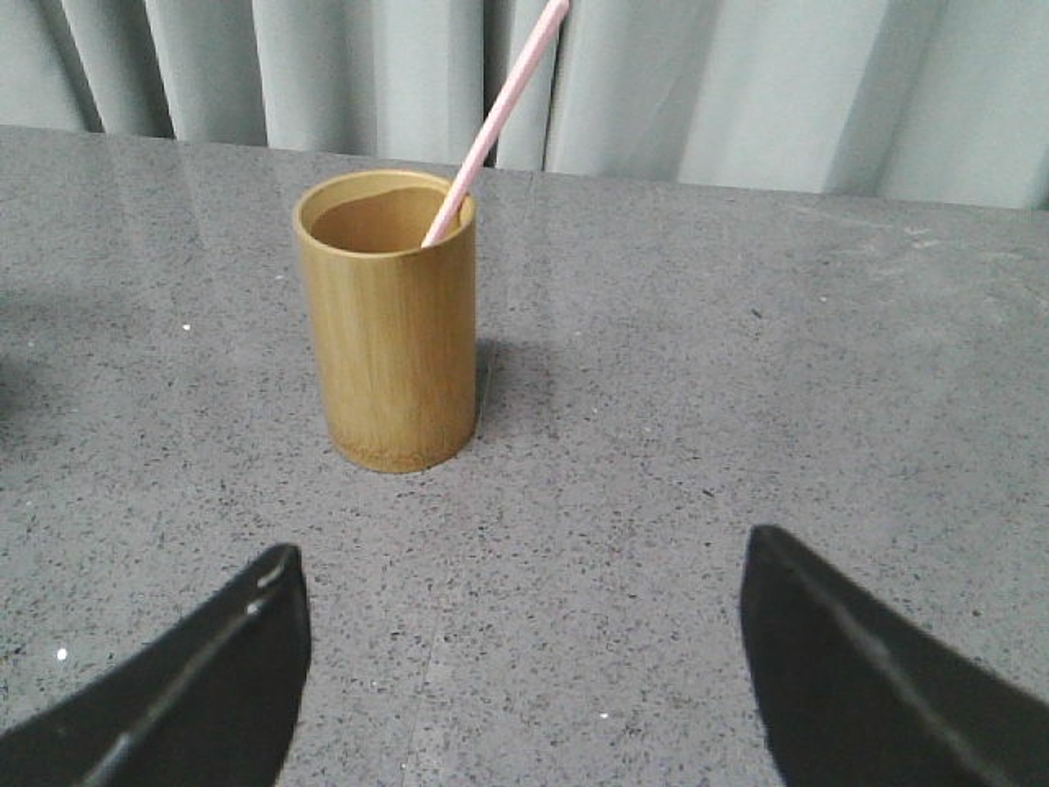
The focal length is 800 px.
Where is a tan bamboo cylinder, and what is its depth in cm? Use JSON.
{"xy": [390, 302], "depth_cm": 34.1}
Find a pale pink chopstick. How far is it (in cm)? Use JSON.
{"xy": [544, 31], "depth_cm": 33.9}
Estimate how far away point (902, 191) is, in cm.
69.9
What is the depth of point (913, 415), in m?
0.465
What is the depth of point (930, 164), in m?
0.681
